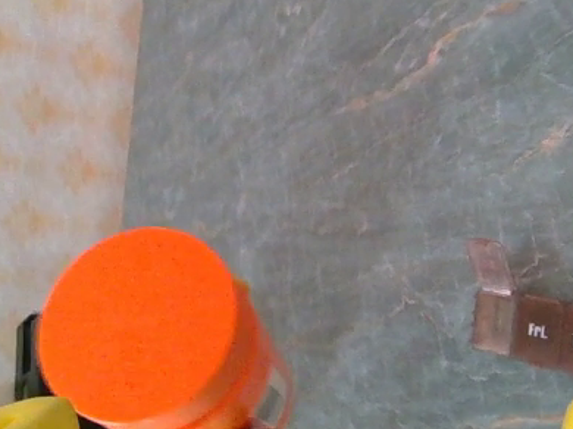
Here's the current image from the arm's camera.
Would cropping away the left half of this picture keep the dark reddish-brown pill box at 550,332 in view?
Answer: Yes.
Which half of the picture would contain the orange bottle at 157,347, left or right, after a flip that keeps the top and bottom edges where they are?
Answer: Right.
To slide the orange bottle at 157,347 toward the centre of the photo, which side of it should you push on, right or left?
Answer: Left.
